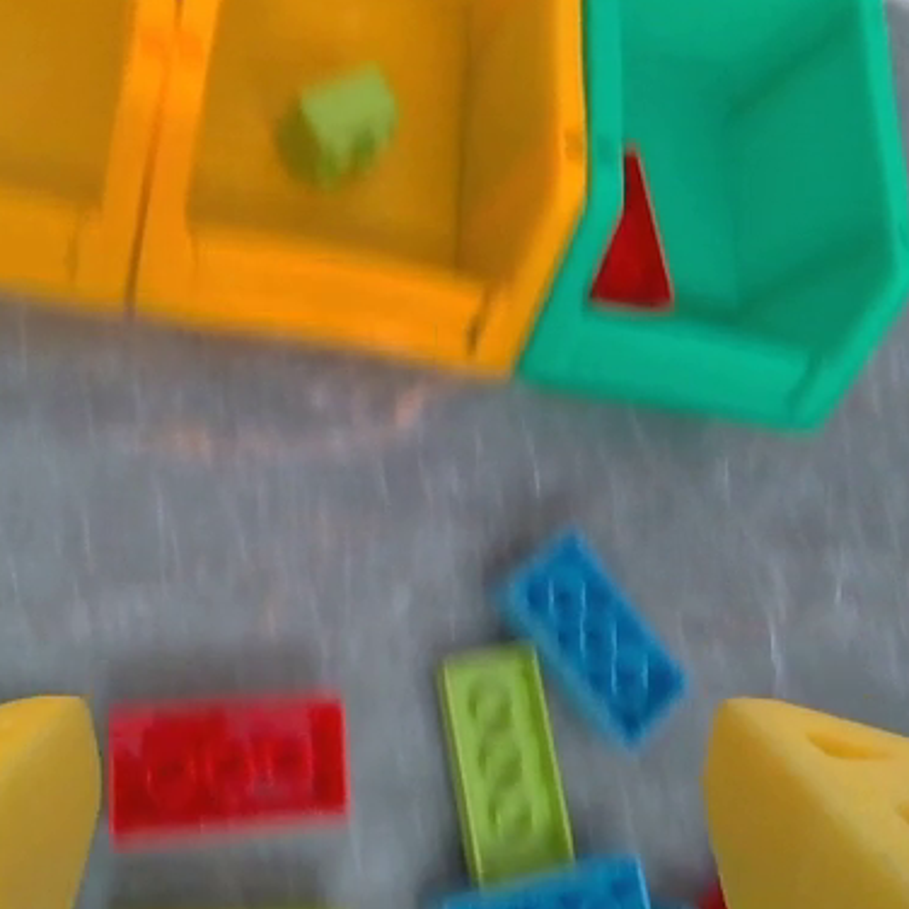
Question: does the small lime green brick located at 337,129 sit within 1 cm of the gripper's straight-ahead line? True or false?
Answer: false

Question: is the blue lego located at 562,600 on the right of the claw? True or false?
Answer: true

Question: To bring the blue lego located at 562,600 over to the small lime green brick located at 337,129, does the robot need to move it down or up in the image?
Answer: up

